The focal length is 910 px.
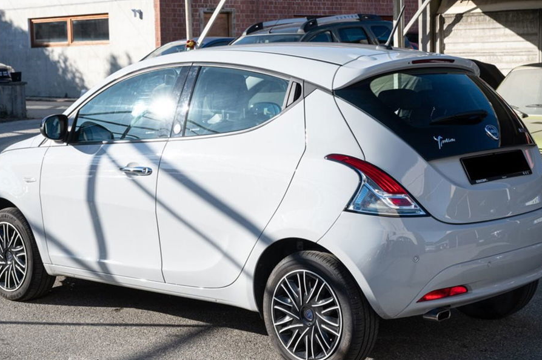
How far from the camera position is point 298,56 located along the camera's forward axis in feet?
16.9

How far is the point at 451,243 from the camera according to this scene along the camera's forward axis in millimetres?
4561

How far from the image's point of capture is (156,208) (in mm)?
5406

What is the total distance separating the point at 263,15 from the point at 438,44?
1359 centimetres

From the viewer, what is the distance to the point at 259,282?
508 cm

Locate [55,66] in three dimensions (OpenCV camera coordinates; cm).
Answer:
(-687, -362, 2900)

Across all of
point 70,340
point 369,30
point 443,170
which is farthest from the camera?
point 369,30

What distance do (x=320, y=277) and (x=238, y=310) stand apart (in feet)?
5.19

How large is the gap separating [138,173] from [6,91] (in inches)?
603

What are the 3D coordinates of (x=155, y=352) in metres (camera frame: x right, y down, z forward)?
(-0.67, 1.00, 5.28)

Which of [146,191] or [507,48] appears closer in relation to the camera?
[146,191]

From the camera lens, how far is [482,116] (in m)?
5.05

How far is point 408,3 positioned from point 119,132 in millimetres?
27591

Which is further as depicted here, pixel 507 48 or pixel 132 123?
pixel 507 48

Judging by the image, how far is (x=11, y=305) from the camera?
635 cm

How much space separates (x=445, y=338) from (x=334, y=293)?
1145 mm

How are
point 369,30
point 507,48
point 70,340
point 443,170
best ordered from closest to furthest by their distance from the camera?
1. point 443,170
2. point 70,340
3. point 507,48
4. point 369,30

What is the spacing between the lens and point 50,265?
20.2 ft

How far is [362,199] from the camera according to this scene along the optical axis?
14.9 feet

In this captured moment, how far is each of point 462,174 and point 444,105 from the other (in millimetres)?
438

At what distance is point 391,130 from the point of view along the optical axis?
4.68 m

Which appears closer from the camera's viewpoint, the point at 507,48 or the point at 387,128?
the point at 387,128

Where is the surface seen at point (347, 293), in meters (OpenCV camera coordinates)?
(0.39, 0.58, 4.61)
